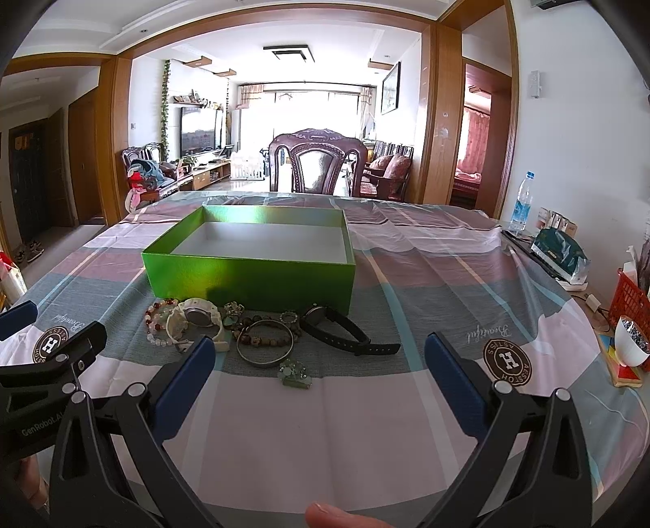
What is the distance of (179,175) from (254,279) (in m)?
3.67

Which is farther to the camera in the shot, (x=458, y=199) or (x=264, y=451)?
(x=458, y=199)

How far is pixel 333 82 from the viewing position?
467.8 centimetres

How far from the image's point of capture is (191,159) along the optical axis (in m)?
3.52

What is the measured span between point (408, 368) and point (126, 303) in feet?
1.21

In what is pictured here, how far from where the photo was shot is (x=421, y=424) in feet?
0.58

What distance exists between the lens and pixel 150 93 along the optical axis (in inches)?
93.11

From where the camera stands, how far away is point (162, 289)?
29.1 cm

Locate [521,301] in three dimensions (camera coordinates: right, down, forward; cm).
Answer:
(35.7, 6.7, 33.6)

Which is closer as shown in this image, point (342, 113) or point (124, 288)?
point (124, 288)

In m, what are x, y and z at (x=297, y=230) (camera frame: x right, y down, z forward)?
(-0.043, -0.062, 0.460)

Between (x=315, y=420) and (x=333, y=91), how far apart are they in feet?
20.17

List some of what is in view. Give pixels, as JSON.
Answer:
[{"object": "black strap watch", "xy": [336, 329]}]

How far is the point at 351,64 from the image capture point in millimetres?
3539

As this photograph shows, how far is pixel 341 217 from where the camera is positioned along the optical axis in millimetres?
449

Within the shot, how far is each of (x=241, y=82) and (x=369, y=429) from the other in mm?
6672

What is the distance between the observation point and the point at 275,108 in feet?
16.29

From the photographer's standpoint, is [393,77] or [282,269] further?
[393,77]
